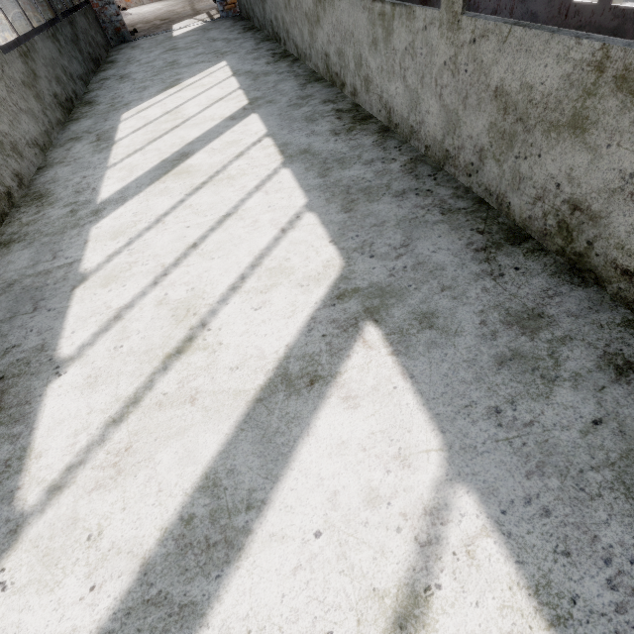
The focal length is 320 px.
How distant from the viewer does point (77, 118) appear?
14.6ft

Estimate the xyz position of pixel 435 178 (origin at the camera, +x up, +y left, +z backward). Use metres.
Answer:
(0.95, -0.82, -2.19)

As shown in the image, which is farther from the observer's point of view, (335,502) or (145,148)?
(145,148)

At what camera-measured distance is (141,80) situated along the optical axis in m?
5.30

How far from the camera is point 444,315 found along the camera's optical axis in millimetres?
1469

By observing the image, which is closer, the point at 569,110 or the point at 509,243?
the point at 569,110

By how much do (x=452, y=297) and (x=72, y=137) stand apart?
4.90 meters

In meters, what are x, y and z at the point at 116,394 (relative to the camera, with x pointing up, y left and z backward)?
(-0.36, 0.92, -1.46)

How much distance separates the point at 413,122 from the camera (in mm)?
2418

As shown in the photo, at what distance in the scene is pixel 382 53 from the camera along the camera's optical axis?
8.25 feet

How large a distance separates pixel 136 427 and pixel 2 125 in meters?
3.77

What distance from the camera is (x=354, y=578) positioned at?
934mm

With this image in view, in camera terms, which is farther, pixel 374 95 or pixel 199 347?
pixel 374 95

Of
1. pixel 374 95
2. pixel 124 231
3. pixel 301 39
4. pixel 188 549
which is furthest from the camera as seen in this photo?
pixel 301 39

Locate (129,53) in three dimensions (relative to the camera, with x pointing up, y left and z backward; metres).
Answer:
(5.89, 4.21, -7.10)

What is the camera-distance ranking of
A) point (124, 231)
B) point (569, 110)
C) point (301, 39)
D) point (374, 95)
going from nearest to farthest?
point (569, 110)
point (124, 231)
point (374, 95)
point (301, 39)

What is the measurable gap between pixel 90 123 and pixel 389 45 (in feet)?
13.2

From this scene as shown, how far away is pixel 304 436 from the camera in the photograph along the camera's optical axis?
1215 millimetres

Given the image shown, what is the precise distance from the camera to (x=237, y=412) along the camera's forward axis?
1.32 metres

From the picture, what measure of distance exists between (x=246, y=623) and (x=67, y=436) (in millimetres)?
1045

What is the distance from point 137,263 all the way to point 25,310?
697mm

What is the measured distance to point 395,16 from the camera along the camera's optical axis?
2.21 metres

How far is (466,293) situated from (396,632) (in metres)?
1.28
